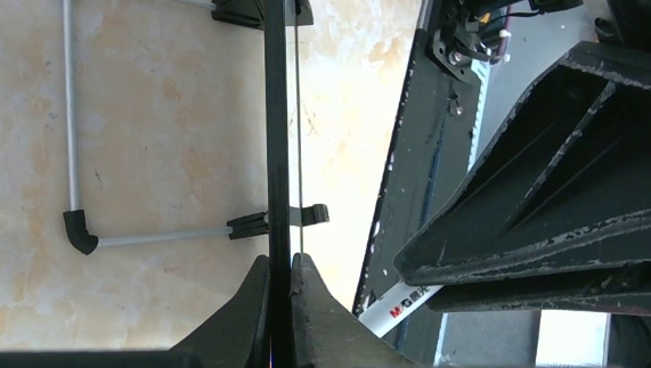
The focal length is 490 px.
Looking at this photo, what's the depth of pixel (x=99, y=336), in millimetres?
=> 260 millimetres.
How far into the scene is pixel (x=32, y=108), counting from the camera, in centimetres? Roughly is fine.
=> 25 centimetres.
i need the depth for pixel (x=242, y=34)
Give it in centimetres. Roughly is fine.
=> 35 centimetres.
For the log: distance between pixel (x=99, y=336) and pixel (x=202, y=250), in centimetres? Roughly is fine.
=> 8 centimetres.
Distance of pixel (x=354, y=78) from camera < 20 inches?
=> Yes.
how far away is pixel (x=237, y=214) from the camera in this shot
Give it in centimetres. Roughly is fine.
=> 33 centimetres.
